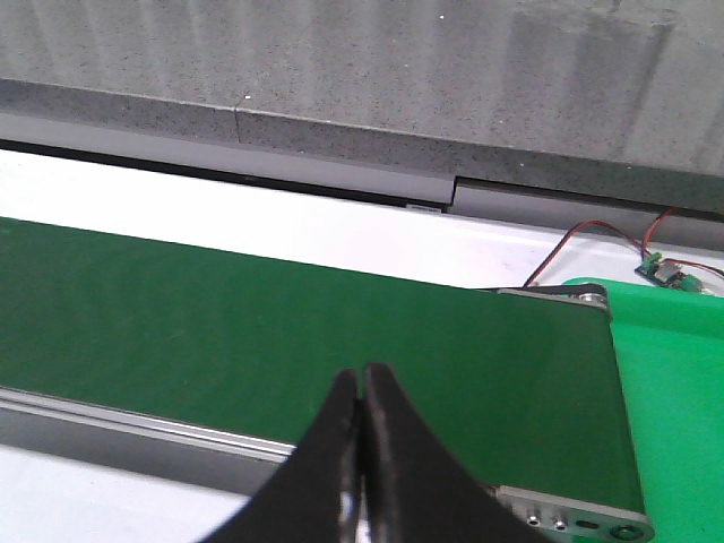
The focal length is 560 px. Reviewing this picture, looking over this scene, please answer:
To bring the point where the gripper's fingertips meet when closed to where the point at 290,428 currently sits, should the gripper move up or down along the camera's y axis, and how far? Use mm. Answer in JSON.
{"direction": "down", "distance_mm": 66}

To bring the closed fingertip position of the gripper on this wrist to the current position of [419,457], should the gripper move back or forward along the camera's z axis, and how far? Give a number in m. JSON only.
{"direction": "back", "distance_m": 0.039}

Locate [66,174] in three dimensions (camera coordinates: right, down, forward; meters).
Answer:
(-0.326, -0.093, 0.627)

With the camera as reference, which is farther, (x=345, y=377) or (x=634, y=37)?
(x=634, y=37)

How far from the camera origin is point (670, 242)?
0.573m

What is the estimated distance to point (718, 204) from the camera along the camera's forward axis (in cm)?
51.6

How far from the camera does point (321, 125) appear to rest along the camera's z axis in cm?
54.7

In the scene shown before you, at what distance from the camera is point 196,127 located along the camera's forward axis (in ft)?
1.894

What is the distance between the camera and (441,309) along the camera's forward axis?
39.5cm

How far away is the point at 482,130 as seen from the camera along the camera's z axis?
0.545 m

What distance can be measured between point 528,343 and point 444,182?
252 millimetres

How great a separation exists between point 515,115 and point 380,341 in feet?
1.046

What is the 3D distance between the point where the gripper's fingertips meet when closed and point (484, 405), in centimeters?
23.9

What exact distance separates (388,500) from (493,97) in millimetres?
589

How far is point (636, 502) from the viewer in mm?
294

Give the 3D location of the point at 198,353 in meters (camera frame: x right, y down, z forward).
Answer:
(-0.102, 0.061, 0.358)

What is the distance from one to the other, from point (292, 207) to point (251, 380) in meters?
0.285

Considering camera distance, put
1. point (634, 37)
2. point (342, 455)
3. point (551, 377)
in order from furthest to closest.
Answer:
1. point (634, 37)
2. point (551, 377)
3. point (342, 455)

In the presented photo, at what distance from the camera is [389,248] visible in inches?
21.78

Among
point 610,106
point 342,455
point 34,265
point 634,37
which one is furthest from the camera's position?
point 634,37

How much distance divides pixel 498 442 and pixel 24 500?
11.61 inches

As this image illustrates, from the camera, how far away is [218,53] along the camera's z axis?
26.06 inches

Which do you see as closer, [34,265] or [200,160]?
[34,265]

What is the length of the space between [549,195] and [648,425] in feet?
0.814

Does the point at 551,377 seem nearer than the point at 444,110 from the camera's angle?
Yes

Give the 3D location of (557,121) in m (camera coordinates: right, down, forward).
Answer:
(0.201, -0.138, 0.567)

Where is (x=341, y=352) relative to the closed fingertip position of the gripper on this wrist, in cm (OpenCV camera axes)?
(-1.4, 3.0, 24.7)
